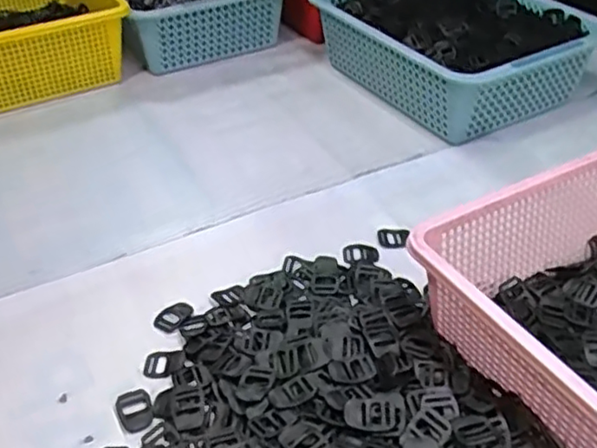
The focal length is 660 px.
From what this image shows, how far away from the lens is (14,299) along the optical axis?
0.693 meters

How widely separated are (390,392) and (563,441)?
0.133 metres

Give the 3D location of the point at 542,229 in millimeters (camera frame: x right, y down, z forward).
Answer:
(246, 5, 667)

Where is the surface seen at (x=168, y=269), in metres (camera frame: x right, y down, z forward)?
(-0.142, 0.050, 0.725)

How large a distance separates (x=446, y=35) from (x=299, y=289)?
1.622 feet

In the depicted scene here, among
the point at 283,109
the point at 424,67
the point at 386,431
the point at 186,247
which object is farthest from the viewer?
the point at 283,109

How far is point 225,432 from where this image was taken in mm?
534

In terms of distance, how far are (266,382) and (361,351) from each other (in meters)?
0.087

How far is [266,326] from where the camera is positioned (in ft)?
2.086

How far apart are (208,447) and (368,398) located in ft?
0.438

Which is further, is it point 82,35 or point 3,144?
point 82,35

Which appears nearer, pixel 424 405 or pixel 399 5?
pixel 424 405

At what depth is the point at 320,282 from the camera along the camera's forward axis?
0.694 m

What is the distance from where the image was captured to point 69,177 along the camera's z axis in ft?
2.948

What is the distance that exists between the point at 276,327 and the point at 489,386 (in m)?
0.202

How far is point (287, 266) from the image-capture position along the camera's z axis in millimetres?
716

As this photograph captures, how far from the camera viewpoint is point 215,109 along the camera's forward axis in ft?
3.389

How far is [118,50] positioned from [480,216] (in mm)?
795

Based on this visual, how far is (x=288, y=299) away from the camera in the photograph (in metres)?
0.672

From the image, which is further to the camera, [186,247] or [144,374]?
[186,247]

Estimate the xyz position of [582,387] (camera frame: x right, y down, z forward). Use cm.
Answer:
(19.8, 11.4, 46.1)

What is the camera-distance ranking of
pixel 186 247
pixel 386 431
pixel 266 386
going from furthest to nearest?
pixel 186 247 → pixel 266 386 → pixel 386 431

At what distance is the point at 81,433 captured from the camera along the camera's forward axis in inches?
22.30
